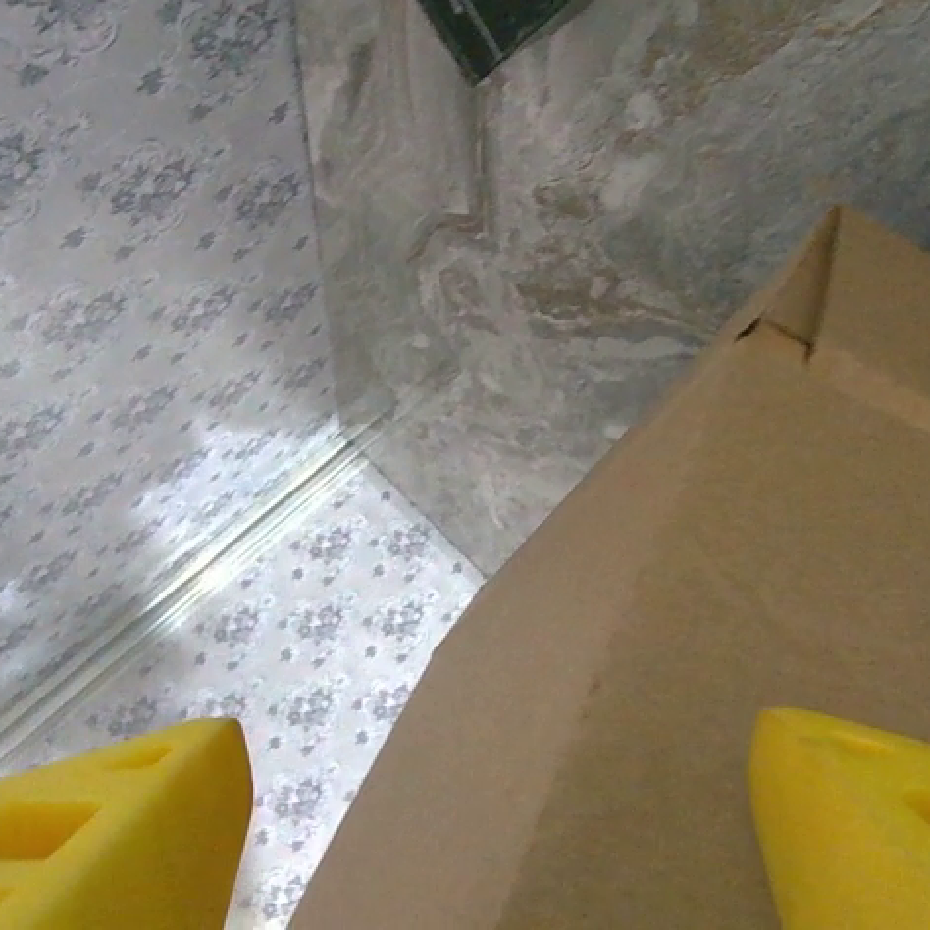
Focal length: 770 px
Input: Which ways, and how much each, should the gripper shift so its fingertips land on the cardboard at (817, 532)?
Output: right: 5.2 centimetres, up: 0.8 centimetres, forward: 3.8 centimetres
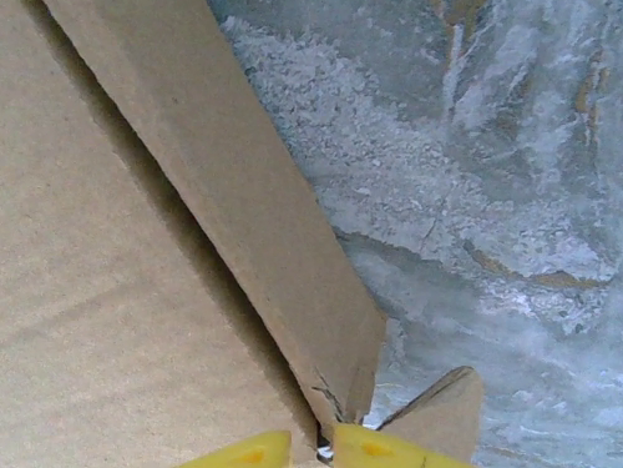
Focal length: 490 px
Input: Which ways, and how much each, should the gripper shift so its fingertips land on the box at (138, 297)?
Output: left: 3.9 centimetres, up: 1.9 centimetres, forward: 2.6 centimetres
